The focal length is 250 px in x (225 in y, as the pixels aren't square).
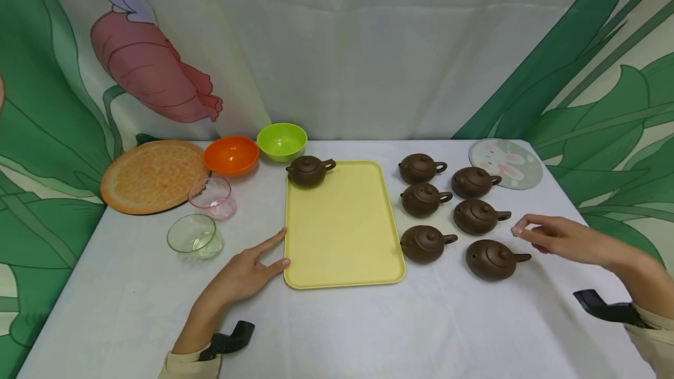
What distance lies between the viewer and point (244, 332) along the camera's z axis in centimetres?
35.9

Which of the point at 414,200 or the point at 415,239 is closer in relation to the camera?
the point at 415,239

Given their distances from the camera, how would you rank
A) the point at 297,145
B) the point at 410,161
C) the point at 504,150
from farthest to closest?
the point at 504,150, the point at 297,145, the point at 410,161

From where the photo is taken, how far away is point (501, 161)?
0.621m

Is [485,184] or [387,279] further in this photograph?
[485,184]

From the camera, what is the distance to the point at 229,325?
375 millimetres

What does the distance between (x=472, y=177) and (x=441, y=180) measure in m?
0.074

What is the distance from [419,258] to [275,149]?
41.2 centimetres

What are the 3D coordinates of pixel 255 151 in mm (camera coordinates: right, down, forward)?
(-175, -94, 551)

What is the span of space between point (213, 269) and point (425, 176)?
46.6 cm

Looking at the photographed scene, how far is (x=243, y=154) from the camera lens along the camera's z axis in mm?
549

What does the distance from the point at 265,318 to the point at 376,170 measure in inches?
15.60

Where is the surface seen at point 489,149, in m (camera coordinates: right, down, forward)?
(0.411, -0.118, 0.648)

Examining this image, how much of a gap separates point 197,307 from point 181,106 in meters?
0.437

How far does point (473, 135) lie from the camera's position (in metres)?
0.666

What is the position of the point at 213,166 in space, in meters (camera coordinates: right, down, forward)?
(-0.262, -0.056, 0.537)

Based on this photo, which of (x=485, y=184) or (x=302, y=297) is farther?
(x=485, y=184)

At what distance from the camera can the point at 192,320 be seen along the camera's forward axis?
0.325 meters

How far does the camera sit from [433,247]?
42.7 centimetres

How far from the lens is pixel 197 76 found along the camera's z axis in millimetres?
439

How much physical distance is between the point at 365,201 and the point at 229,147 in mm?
326

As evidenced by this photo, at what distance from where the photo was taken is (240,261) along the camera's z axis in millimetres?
382

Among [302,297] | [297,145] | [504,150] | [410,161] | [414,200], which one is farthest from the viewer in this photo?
[504,150]
